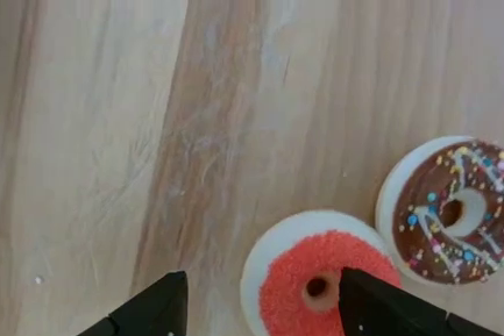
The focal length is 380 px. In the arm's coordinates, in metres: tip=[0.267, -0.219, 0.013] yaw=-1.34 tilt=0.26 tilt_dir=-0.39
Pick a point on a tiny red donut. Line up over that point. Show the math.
Tiny red donut: at (318, 304)
Where the gripper would land: (254, 271)
Gap right in the image ≈ 0.019 m
Gap up in the image ≈ -0.010 m
Image right, in the arm's axes = (cos(yaw), sin(yaw)) = (cos(-1.34), sin(-1.34)) = (0.229, -0.973)
Image up, in the arm's axes = (-sin(yaw), cos(yaw)) = (0.973, 0.229)
Move = gap right · image right + gap up · image up = 0.019 · (0.229, -0.973) + (-0.010) · (0.973, 0.229) = (-0.005, -0.021) m
New position = tip + move = (0.267, -0.219) + (-0.005, -0.021) = (0.262, -0.240) m
Length of the move = √((-0.005)² + (-0.021)²) = 0.022 m
Lined up before the move (within 0.02 m)? 0.022 ≥ 0.02, so no
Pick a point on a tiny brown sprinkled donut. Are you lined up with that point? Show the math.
Tiny brown sprinkled donut: at (456, 212)
Where the gripper would land: (254, 271)
Gap right in the image ≈ 0.070 m
Gap up in the image ≈ 0.017 m
Image right, in the arm's axes = (cos(yaw), sin(yaw)) = (cos(-1.34), sin(-1.34)) = (0.229, -0.973)
Image up, in the arm's axes = (-sin(yaw), cos(yaw)) = (0.973, 0.229)
Move = gap right · image right + gap up · image up = 0.070 · (0.229, -0.973) + 0.017 · (0.973, 0.229) = (0.033, -0.064) m
New position = tip + move = (0.267, -0.219) + (0.033, -0.064) = (0.300, -0.283) m
Length of the move = √(0.033² + (-0.064)²) = 0.072 m
Lined up (within 0.02 m)? 0.072 ≥ 0.02, so no
